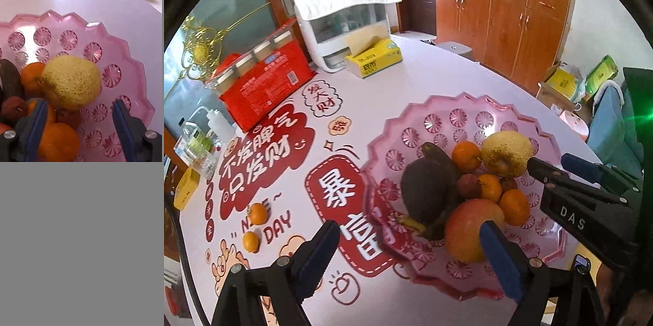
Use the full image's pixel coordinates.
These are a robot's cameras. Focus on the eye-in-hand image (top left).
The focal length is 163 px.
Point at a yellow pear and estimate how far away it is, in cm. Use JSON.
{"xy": [71, 82], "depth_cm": 15.7}
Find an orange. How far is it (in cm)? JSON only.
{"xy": [59, 142], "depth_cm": 14.8}
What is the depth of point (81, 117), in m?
0.191
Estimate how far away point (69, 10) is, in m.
0.350
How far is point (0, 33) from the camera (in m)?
0.234
